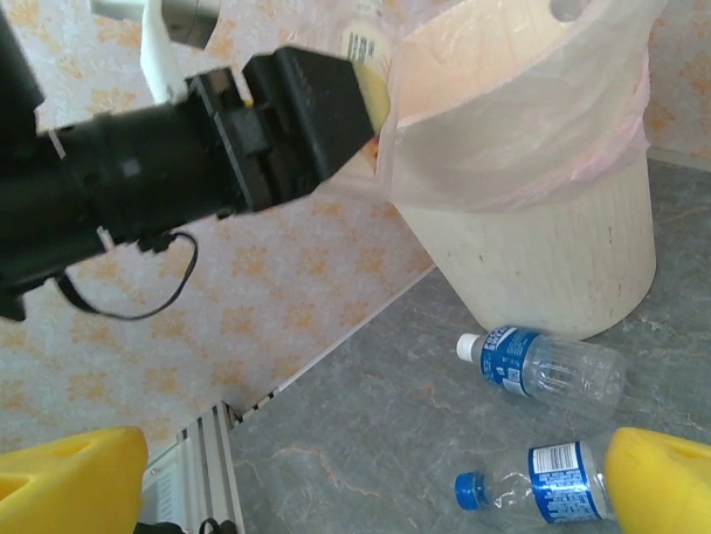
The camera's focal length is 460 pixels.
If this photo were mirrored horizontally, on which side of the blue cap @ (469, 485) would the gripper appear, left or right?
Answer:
Right.
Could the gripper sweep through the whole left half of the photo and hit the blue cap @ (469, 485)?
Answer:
No.
